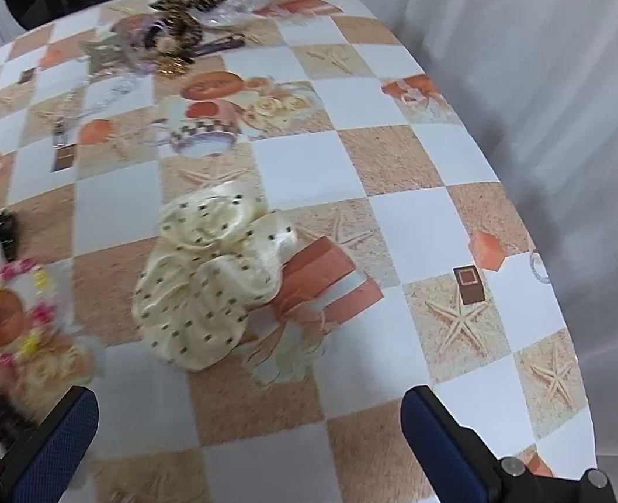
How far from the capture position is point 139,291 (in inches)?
6.80

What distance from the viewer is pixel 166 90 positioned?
269 millimetres

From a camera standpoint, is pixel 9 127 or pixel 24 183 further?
pixel 9 127

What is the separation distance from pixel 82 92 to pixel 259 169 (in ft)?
0.66

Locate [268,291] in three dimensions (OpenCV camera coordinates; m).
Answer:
(-0.017, 0.017, 0.154)

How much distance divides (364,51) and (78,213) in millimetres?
303

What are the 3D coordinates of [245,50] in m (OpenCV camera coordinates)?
(-0.053, -0.195, 0.305)

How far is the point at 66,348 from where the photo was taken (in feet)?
0.56

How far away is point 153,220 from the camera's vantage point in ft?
0.70

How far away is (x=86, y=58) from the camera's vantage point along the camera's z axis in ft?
0.94

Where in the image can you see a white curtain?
(579, 64)

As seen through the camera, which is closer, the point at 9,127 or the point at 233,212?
the point at 233,212

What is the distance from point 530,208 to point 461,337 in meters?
0.33

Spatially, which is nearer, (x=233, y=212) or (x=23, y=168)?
(x=233, y=212)

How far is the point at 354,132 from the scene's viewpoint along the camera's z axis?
267 millimetres

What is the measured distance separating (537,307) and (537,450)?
0.322ft

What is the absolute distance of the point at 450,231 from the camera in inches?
9.36

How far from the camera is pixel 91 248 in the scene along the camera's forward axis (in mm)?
199

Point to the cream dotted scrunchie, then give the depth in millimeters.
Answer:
(208, 278), 156 millimeters
